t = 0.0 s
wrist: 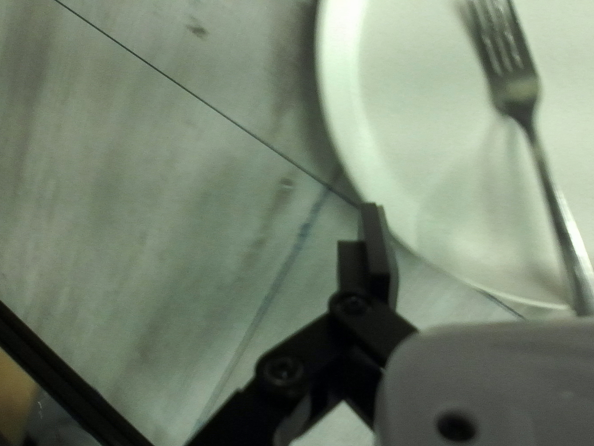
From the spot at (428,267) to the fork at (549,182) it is 3.1 in.
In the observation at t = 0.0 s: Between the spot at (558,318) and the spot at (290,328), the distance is 6.5 in.
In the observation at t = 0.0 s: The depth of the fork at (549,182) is 8.2 in.
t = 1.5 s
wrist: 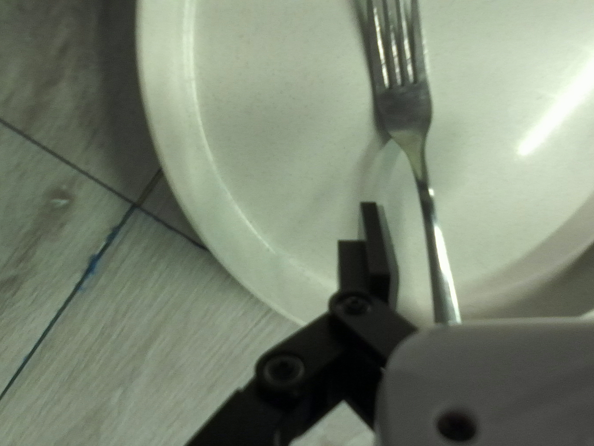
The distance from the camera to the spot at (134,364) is 9.9 in.
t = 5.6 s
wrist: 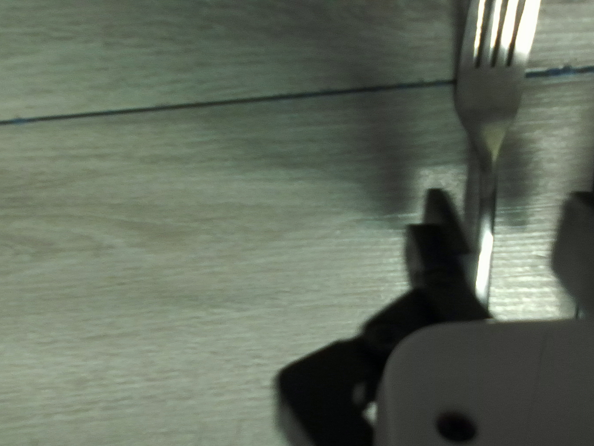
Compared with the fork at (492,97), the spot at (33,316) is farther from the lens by 1.5 in.
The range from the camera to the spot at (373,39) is 5.7 in.
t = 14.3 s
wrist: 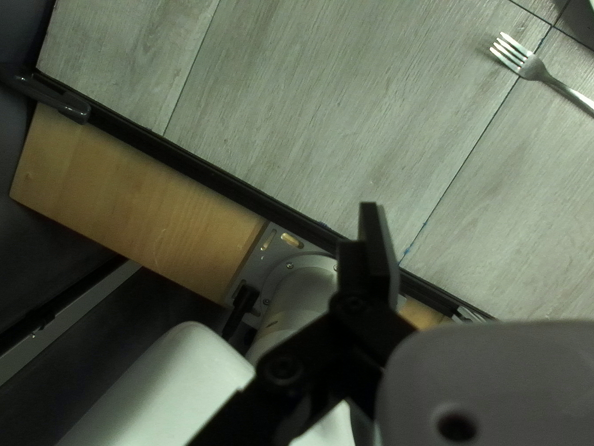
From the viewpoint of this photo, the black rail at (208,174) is 20.2 in away.
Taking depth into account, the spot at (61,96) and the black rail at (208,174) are 6.8 in apart.
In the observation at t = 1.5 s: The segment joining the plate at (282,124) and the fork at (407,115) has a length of 2.2 in.
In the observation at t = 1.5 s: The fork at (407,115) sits 7.9 in from the camera.
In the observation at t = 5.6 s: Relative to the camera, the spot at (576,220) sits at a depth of 5.4 in.
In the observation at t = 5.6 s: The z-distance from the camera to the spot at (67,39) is 5.8 in.
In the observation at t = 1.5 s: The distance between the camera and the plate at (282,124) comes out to 8.0 in.
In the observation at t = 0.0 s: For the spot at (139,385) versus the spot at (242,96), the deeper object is the spot at (139,385).
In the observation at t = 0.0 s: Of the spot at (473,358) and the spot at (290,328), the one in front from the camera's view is the spot at (473,358).
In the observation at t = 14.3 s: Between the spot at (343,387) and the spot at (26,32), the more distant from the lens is the spot at (26,32).
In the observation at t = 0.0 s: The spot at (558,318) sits 8.8 in from the camera.
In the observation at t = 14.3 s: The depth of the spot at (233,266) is 21.7 in.
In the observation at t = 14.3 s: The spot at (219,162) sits 20.3 in from the camera.
